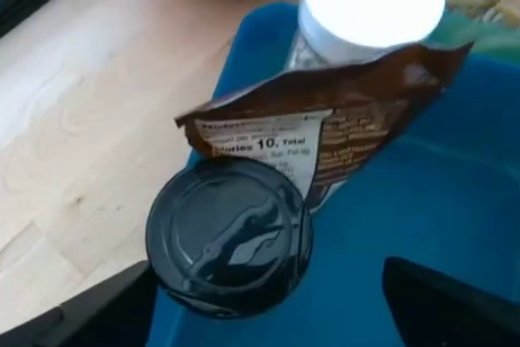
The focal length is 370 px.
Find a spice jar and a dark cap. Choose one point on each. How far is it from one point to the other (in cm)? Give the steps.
Spice jar: pixel (351, 29), depth ≈ 10.7 cm
Dark cap: pixel (229, 234), depth ≈ 9.1 cm
Difference across the image ≈ 6.9 cm
Depth difference = 10.7 − 9.1 = 1.6 cm
Total distance = √(difference across the image² + depth difference²) = √(6.9² + 1.6²) = 7.1 cm
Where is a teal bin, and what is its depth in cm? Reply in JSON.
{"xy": [467, 202], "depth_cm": 20.4}
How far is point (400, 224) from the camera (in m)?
0.20
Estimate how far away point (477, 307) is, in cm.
7.2
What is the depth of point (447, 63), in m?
0.10
